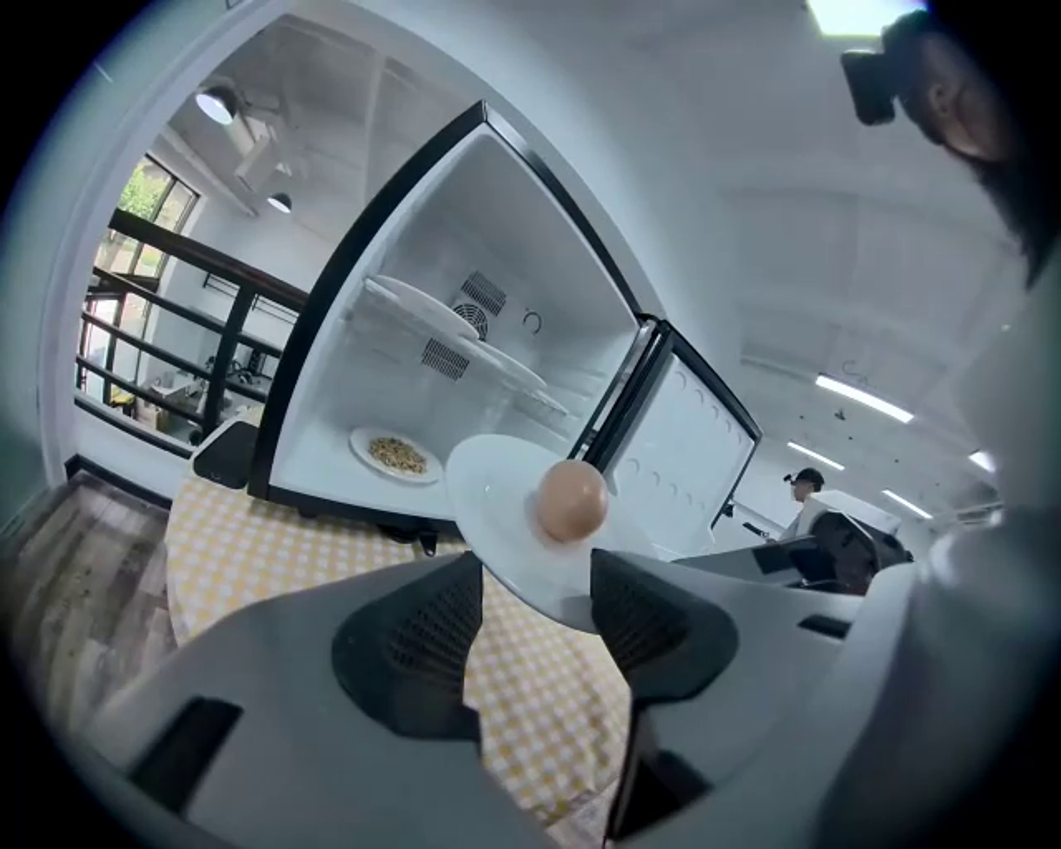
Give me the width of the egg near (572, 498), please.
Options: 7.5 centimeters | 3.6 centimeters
3.6 centimeters
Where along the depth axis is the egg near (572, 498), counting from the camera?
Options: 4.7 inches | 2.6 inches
4.7 inches
